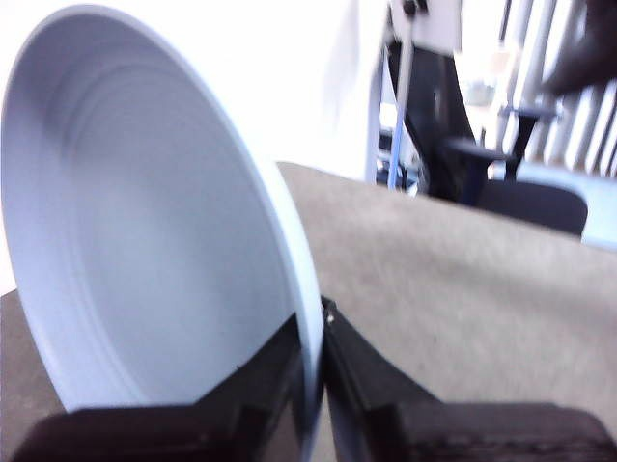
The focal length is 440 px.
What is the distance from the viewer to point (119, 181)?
0.596 feet

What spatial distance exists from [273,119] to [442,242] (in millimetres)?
536

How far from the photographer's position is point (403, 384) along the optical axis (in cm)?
8.6

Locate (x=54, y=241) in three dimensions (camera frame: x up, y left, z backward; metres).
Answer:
(-0.005, 0.118, -0.208)

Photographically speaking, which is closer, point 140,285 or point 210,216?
point 210,216

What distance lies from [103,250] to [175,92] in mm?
93

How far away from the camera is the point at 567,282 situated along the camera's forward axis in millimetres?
665

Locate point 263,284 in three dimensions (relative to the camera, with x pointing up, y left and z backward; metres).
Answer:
(-0.018, 0.015, -0.144)

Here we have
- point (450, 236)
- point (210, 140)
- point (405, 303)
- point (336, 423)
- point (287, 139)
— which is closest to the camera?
point (336, 423)

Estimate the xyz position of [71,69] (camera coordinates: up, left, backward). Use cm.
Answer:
(5.8, 8.5, -16.1)

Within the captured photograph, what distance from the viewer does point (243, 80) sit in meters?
0.95

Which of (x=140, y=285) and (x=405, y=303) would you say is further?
(x=405, y=303)

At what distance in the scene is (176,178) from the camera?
0.16 metres

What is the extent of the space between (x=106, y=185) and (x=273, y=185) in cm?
11.7

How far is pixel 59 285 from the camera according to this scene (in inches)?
8.29

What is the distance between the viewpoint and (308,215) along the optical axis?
836mm

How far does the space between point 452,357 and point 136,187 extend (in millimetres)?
467

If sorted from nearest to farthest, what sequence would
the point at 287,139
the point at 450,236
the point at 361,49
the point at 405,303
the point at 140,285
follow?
the point at 140,285, the point at 405,303, the point at 450,236, the point at 287,139, the point at 361,49

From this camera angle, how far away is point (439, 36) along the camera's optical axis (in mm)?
1096

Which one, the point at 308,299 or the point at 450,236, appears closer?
the point at 308,299

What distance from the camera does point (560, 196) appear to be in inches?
62.37

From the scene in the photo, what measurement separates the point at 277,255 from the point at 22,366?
52.6 cm

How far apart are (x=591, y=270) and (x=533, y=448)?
768 mm
